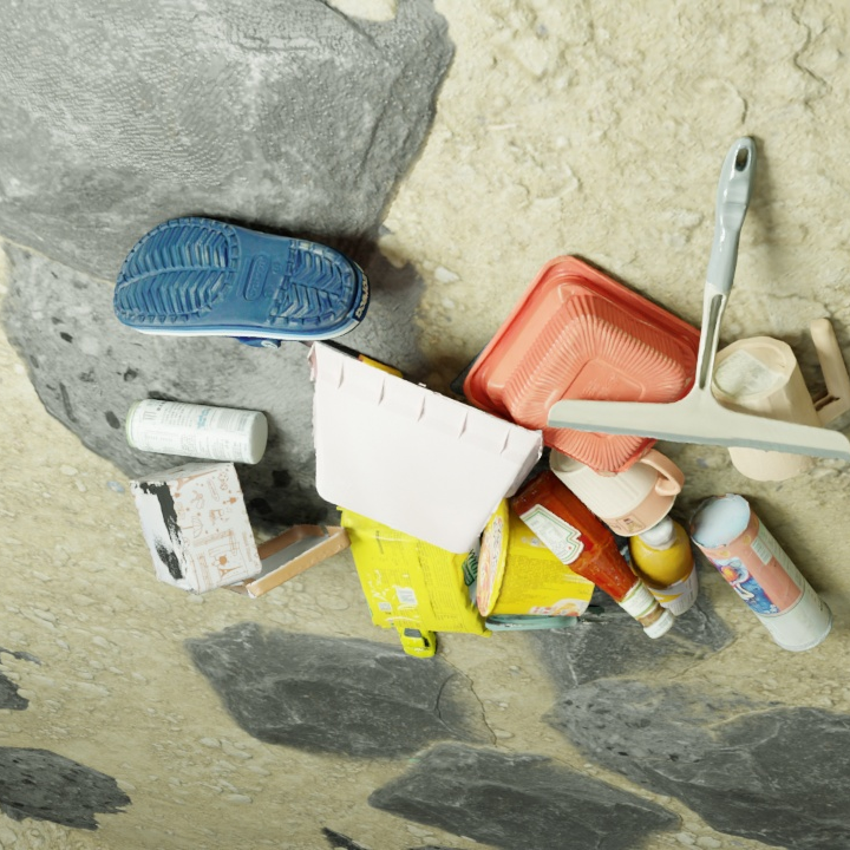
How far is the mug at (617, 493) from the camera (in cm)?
107.0
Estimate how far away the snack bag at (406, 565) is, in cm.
129.7
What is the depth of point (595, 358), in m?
0.912
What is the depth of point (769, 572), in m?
1.136
